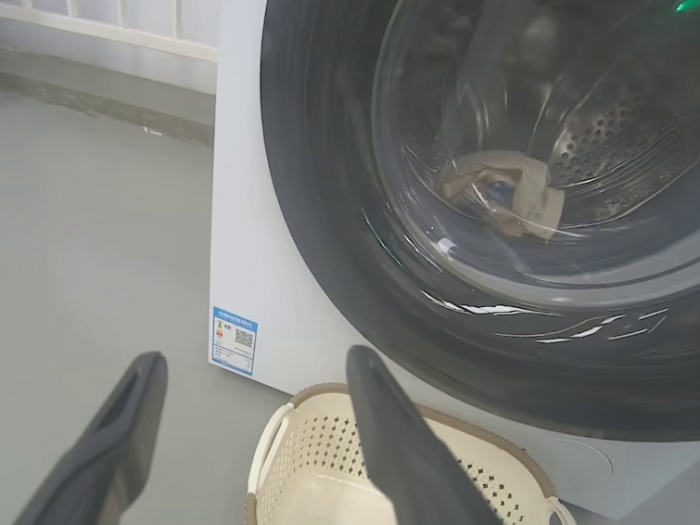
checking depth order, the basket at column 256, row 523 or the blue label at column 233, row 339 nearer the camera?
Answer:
basket
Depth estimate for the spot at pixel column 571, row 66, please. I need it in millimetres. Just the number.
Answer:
420
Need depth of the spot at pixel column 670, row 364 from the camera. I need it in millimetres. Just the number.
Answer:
415
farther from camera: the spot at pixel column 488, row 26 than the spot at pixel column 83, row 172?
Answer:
no
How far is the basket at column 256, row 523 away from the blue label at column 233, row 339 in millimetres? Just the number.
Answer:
270
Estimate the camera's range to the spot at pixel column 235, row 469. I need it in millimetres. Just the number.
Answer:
547
